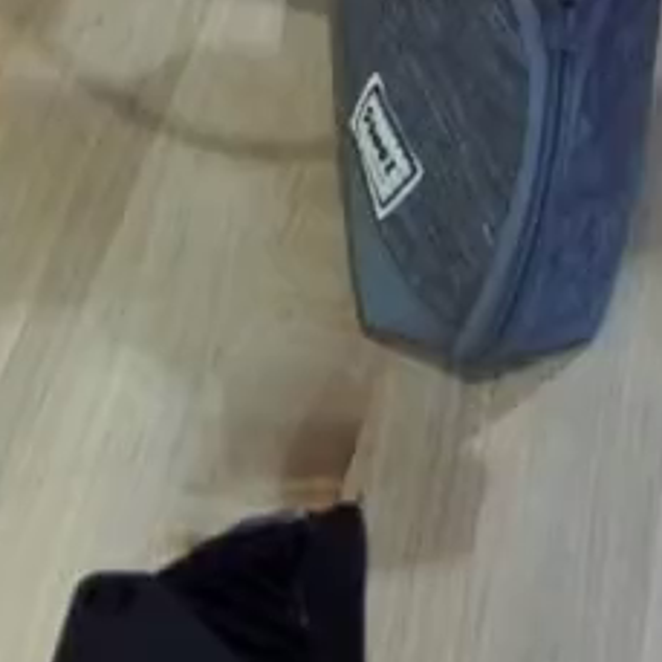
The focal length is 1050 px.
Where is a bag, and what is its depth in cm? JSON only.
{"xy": [472, 137], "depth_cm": 27.0}
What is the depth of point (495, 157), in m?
0.265
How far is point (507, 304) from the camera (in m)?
0.283
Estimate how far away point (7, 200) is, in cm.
33.2
